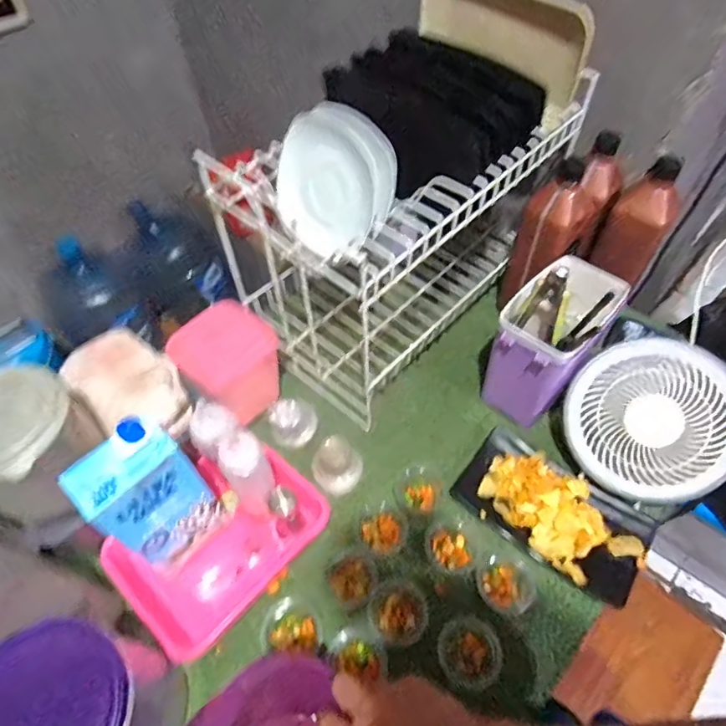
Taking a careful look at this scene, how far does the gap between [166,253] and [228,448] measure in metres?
1.34

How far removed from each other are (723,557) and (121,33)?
7.438ft

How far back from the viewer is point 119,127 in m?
1.47

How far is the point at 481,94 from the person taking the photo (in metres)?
0.54

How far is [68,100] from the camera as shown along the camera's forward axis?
1.37 meters

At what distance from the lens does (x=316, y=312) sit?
76.2cm

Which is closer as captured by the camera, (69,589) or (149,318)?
(69,589)

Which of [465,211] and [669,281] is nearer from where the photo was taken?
[465,211]

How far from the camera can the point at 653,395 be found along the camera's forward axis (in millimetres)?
586

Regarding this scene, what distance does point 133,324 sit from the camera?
1.65 meters

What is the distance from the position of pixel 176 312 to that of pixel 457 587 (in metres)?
1.47

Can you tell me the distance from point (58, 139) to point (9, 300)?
1.625ft

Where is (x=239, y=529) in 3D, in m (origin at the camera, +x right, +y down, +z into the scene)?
(-0.153, 0.206, 0.616)

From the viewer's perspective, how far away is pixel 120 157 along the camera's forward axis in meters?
1.50

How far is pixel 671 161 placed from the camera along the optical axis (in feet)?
1.94

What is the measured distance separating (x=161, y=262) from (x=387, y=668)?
150.3 centimetres

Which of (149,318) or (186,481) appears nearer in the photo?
(186,481)

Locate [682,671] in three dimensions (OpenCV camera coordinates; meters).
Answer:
(0.740, 0.713, 1.145)

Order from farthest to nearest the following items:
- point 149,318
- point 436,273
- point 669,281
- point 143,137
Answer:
1. point 669,281
2. point 149,318
3. point 143,137
4. point 436,273

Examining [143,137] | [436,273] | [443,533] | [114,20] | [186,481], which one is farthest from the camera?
[143,137]

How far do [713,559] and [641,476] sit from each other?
1.21 m

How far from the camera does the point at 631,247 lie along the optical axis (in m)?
0.69

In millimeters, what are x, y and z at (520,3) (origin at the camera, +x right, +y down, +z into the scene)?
(185, -422, 582)
